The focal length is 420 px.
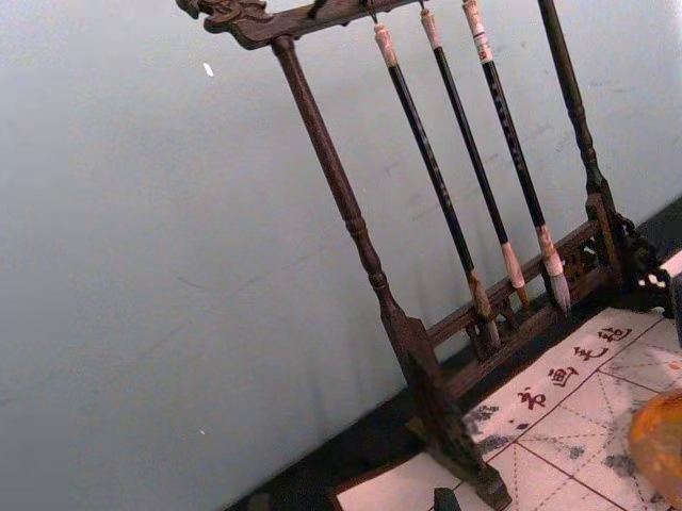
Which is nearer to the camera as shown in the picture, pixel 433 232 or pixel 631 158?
pixel 433 232

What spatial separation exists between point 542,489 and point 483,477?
0.101ft

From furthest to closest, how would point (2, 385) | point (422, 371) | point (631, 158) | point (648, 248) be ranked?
point (631, 158)
point (648, 248)
point (2, 385)
point (422, 371)

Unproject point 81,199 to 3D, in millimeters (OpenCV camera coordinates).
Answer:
(-191, -36, 304)

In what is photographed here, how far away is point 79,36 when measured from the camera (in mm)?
290

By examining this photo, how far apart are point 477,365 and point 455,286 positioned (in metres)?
0.151

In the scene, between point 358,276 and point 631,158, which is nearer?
point 358,276

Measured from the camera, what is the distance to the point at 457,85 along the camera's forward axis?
1.315 feet

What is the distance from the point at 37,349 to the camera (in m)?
0.304

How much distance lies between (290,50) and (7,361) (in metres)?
0.295

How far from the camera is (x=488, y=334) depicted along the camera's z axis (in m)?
0.277

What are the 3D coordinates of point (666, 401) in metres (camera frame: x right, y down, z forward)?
(0.181, 0.085, 0.232)

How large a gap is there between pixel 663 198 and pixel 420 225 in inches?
13.58

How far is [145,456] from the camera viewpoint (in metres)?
0.338

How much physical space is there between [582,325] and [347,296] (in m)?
0.188

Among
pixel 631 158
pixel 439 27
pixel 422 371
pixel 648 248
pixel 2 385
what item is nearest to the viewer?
pixel 422 371

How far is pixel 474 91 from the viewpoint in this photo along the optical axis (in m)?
0.409

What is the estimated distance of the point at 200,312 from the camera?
1.113ft

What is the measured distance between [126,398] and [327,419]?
17.2 cm

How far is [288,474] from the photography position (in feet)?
1.108

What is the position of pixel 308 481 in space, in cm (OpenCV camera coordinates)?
(-2.6, 17.8, 31.8)

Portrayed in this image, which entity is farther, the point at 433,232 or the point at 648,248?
the point at 433,232

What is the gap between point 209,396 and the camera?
0.350 m
